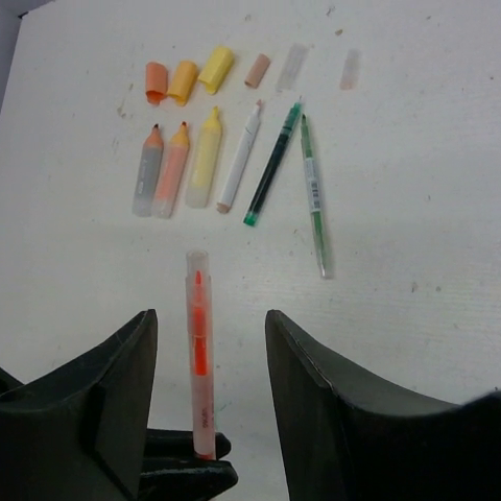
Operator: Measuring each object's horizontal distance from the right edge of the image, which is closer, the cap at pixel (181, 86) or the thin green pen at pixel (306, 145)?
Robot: The thin green pen
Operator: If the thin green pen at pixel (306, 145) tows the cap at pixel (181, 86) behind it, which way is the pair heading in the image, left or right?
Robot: Right
